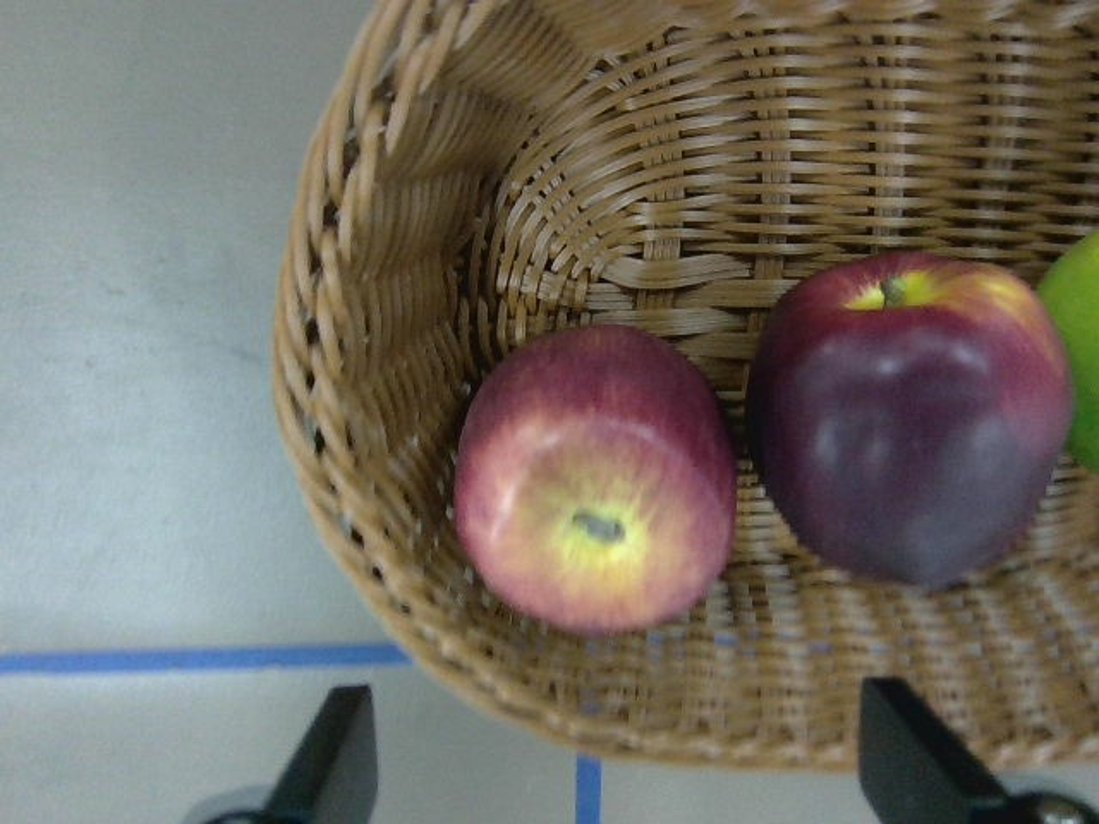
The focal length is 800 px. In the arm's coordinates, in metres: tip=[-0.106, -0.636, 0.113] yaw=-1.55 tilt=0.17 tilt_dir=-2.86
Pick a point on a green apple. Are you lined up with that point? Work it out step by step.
Green apple: pixel (1070, 284)
Going straight down, the gripper lands at: (595, 612)
Gap right in the image ≈ 0.136 m
Gap up in the image ≈ 0.071 m
Image right, in the arm's axes = (cos(yaw), sin(yaw)) = (cos(-1.55), sin(-1.55)) = (0.021, -1.000)
Image up, in the arm's axes = (-sin(yaw), cos(yaw)) = (1.000, 0.021)
Move = gap right × image right + gap up × image up = 0.136 × (0.021, -1.000) + 0.071 × (1.000, 0.021) = (0.074, -0.135) m
Goal = tip + move = (-0.106, -0.636) + (0.074, -0.135) = (-0.032, -0.771) m
Distance to move = √(0.074² + (-0.135)²) = 0.154 m
Lined up (within 0.02 m)? 0.154 ≥ 0.02, so no
